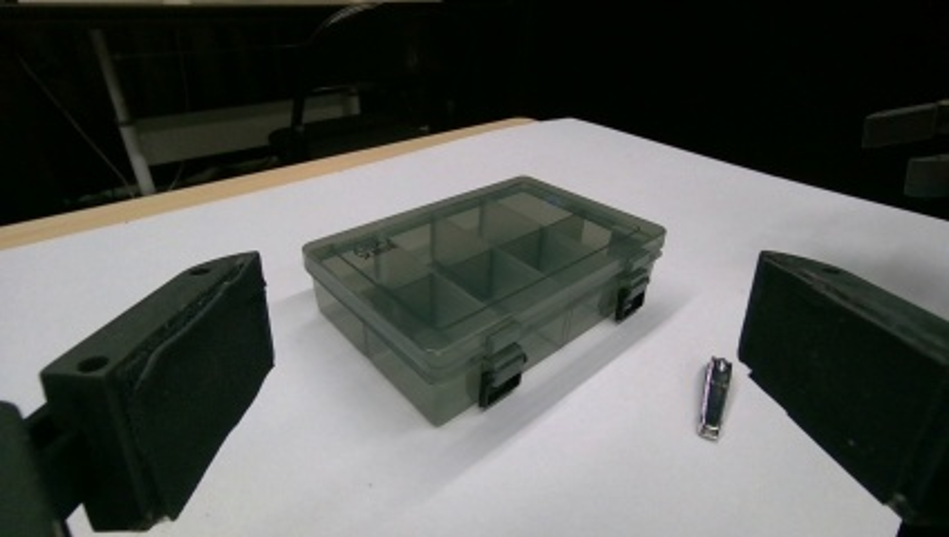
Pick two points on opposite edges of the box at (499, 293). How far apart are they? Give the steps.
Actual size: about 20.4 cm
Endpoints: (352, 340), (662, 243)
Size in pixels = sqrt((662 - 352)^2 + (340 - 243)^2) = 325 px
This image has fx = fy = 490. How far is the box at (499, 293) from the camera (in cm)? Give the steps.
Distance = focal length * actual size / size in pixels = 490 * 20.4 / 325 = 30.8 cm
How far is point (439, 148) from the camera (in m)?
0.593
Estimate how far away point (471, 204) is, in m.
0.373
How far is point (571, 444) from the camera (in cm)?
23.5
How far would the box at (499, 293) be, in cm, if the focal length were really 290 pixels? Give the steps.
Distance = focal length * actual size / size in pixels = 290 * 20.4 / 325 = 18.2 cm
